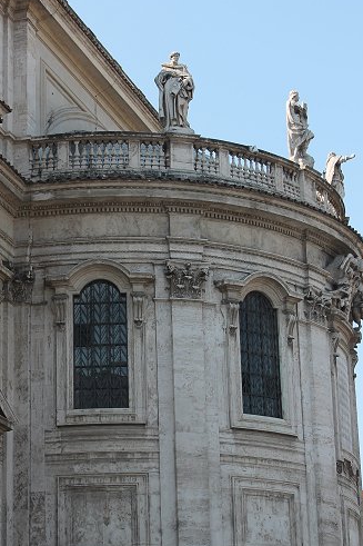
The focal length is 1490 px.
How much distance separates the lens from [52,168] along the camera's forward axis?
30209mm

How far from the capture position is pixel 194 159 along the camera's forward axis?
3069 cm

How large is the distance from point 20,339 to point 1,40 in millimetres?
6473

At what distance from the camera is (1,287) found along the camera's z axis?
2886 cm

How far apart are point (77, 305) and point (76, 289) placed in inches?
12.2

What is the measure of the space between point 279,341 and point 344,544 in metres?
4.43

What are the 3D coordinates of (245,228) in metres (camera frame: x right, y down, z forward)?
(1.33, -0.92, 30.74)

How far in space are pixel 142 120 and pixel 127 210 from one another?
8.96 m

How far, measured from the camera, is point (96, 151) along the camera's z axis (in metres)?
30.3

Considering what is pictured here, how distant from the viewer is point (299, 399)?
30512mm

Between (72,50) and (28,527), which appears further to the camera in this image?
(72,50)

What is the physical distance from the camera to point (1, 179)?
28412 mm

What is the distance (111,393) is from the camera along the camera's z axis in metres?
29.0

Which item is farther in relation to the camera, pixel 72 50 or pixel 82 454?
pixel 72 50

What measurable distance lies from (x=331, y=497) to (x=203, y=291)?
5008 millimetres

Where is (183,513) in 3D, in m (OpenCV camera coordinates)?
(0.04, 4.55, 28.14)

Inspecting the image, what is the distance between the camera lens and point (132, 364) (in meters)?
29.0

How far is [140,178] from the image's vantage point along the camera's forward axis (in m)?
29.6

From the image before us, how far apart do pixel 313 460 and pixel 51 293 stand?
634cm

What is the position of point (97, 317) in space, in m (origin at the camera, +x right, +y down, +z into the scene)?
(-1.67, 0.88, 29.44)
